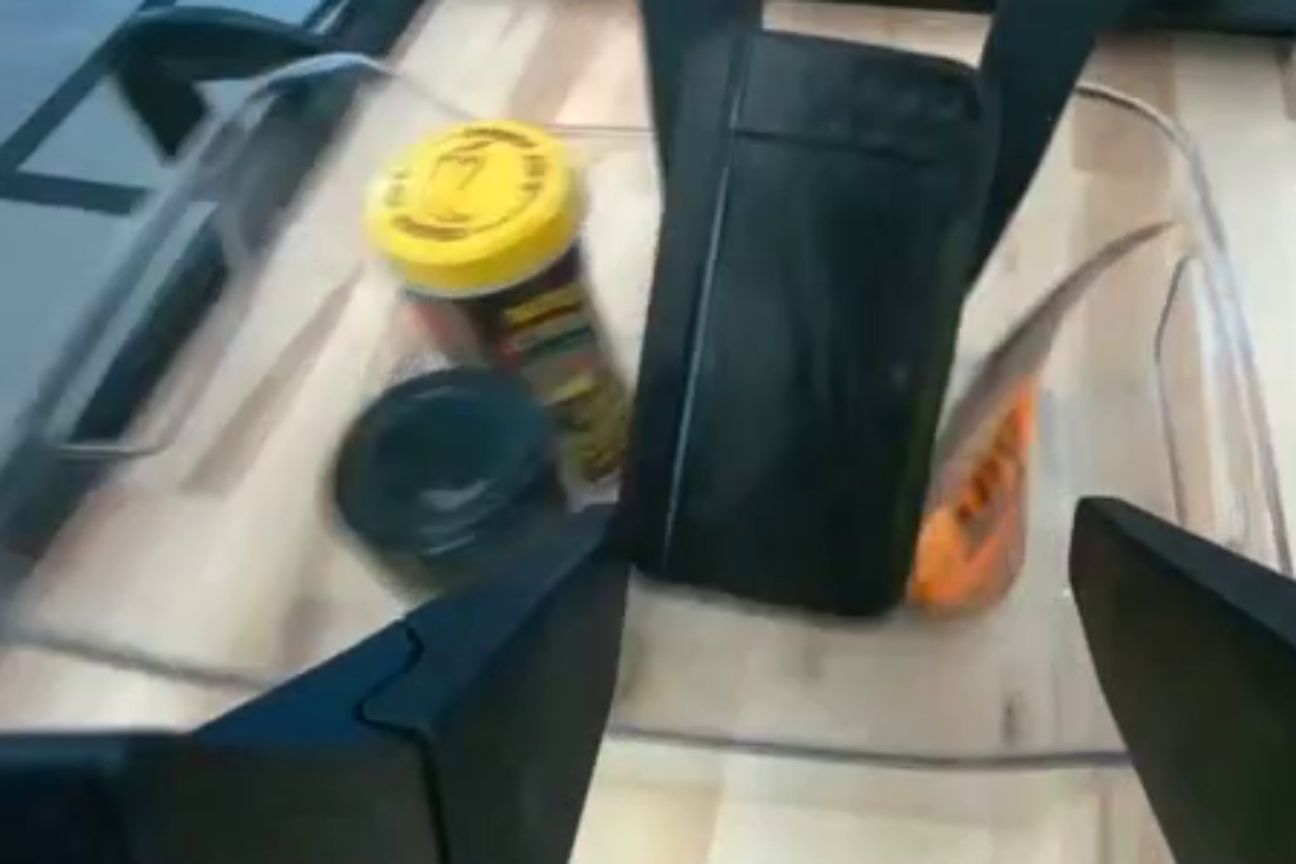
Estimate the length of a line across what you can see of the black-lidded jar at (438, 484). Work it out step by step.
Physical span: about 4.2 cm
Edge pixels: (365, 548), (537, 400)
Span in the image = sqrt((537 - 365)^2 + (548 - 400)^2) = 227 px
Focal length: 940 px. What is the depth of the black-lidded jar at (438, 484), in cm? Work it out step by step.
Distance = focal length * physical span / span in the image = 940 * 4.2 / 227 = 17.4 cm
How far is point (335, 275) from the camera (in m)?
0.357
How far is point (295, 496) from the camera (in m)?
0.299
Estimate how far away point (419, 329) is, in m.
0.339
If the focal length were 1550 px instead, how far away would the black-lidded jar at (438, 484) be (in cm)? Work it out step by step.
Distance = focal length * physical span / span in the image = 1550 * 4.2 / 227 = 28.7 cm
